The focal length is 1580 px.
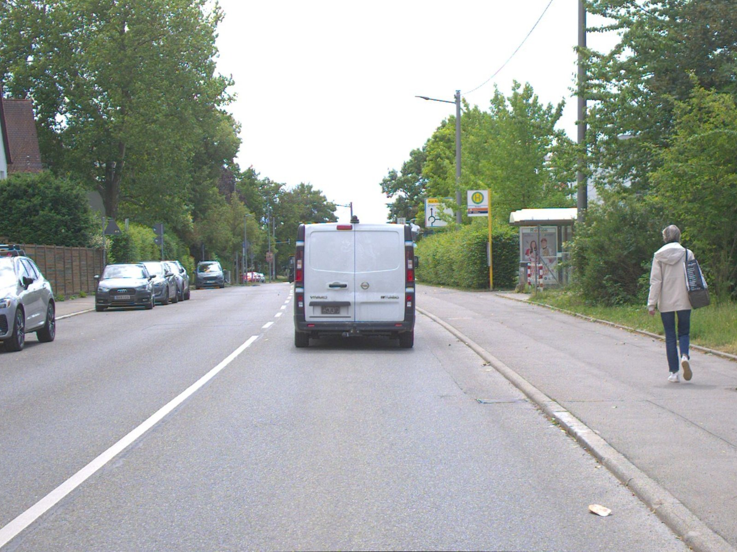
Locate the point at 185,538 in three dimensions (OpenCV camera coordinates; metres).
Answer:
(-0.95, 1.37, 8.28)

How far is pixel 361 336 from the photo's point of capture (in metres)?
23.0

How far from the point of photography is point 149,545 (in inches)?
321

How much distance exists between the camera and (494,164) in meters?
68.0

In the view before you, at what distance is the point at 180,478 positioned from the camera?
34.6 feet

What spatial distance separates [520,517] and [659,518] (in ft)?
2.59

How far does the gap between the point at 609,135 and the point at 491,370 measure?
19399mm

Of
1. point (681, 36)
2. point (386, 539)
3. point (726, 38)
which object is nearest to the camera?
point (386, 539)

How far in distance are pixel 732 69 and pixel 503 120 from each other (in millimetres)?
34900

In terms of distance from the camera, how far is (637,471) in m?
10.6

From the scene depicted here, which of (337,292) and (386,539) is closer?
(386,539)

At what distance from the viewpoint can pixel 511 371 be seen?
771 inches

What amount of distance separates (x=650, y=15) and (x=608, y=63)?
2464mm

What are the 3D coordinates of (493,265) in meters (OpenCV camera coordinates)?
(4.41, -0.39, 55.70)

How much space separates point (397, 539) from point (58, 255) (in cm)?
4747

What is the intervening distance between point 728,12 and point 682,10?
16.7ft

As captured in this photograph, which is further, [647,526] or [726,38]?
[726,38]

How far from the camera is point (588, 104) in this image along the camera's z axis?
38258mm

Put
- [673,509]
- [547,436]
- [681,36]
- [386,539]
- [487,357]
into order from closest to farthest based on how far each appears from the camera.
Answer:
[386,539], [673,509], [547,436], [487,357], [681,36]

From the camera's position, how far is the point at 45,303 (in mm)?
27838

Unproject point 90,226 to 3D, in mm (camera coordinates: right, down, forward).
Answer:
(-11721, -2090, 66770)

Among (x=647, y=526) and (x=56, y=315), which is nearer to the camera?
(x=647, y=526)

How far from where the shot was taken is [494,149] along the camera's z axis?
6842 centimetres
